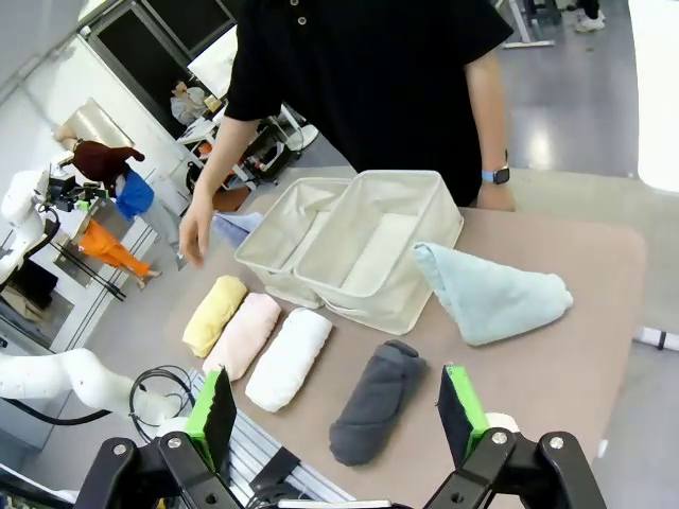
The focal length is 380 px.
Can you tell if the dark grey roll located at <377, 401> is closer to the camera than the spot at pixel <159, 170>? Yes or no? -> Yes
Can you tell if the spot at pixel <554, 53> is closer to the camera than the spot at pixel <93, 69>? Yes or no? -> Yes
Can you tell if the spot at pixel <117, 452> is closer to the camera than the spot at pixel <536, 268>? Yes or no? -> Yes
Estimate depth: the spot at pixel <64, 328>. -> Looks like 3.53 meters.
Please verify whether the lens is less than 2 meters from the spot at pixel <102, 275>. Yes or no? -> No
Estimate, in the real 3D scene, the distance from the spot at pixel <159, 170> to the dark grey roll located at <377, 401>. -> Around 4.23 meters, point to point.
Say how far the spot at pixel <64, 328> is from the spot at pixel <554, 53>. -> About 5.46 meters.
